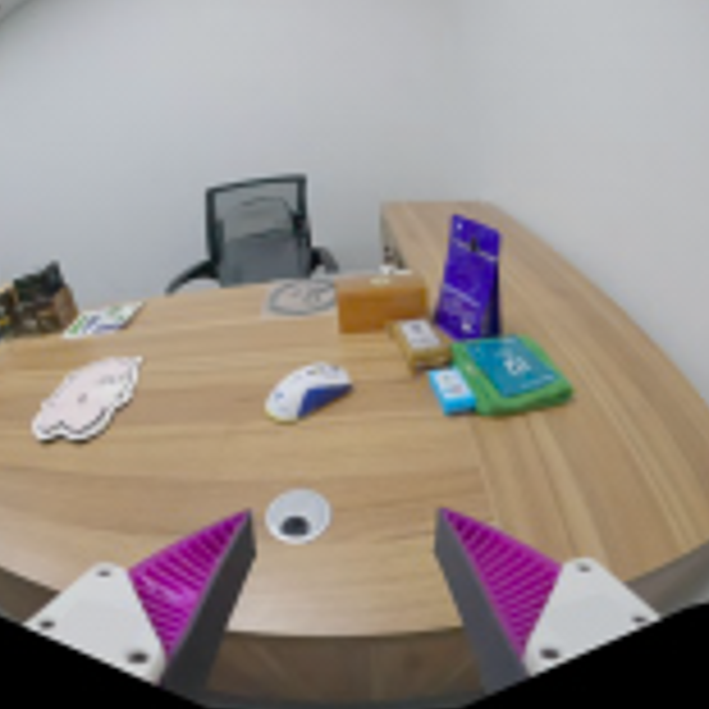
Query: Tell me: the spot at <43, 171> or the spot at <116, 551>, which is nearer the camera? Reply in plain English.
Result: The spot at <116, 551>.
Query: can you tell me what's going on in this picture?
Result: A robot gripper with magenta fingers is in front of a wooden desk with a computer mouse, some packets and a brown box on it, and an office chair behind.
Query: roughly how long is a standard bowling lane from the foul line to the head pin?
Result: It's about 18 metres, or 60 feet.
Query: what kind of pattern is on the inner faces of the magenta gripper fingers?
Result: ridges
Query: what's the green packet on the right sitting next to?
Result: The green packet is next to a small light blue packet.
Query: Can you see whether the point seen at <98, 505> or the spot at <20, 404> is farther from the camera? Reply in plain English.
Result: I'd go with the spot at <20, 404>.
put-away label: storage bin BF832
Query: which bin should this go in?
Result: bin BF832
